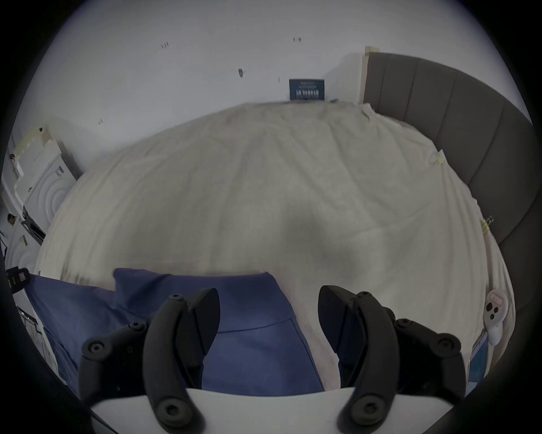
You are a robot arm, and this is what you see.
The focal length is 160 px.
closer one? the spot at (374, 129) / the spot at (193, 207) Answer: spot at (193, 207)
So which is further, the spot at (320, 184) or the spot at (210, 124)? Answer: spot at (210, 124)
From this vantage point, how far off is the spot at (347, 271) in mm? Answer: 153
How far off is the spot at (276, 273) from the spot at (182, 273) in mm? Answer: 116
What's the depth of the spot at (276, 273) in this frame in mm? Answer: 163
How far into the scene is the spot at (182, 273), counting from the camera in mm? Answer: 171
